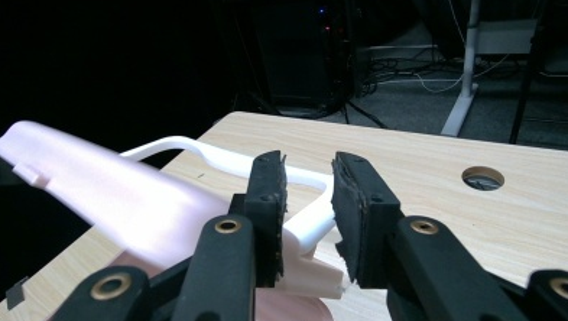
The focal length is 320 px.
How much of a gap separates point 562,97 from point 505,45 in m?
0.388

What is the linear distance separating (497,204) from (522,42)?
54.63 inches

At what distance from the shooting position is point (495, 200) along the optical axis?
0.395 meters

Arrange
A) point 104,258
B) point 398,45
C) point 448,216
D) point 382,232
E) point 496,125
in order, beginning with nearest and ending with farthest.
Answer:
point 382,232 < point 448,216 < point 104,258 < point 496,125 < point 398,45

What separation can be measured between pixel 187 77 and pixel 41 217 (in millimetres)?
726

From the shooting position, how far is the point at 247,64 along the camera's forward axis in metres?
1.573

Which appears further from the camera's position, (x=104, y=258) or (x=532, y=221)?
(x=104, y=258)

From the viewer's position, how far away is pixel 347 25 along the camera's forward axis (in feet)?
5.138

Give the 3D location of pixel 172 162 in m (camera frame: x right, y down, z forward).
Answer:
(-0.232, 0.004, 0.654)

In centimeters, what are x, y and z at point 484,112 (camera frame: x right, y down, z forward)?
(98.5, -23.8, 153.7)

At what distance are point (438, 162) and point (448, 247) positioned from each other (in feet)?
1.484

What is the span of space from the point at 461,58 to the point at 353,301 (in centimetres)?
200.9

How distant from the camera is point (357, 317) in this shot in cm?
32.5

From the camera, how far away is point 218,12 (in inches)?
53.05

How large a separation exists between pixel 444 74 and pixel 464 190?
174.2cm

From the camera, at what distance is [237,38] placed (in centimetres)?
147.8

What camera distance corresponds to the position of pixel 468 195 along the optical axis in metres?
0.410

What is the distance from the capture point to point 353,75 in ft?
5.805

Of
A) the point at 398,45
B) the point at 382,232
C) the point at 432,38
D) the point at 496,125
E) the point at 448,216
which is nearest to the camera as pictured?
the point at 382,232

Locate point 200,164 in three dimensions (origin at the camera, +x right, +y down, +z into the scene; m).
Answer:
(-0.167, 0.007, 0.624)

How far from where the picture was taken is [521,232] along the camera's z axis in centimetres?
35.4

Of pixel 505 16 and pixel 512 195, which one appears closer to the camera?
pixel 512 195

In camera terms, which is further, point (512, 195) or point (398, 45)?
point (398, 45)
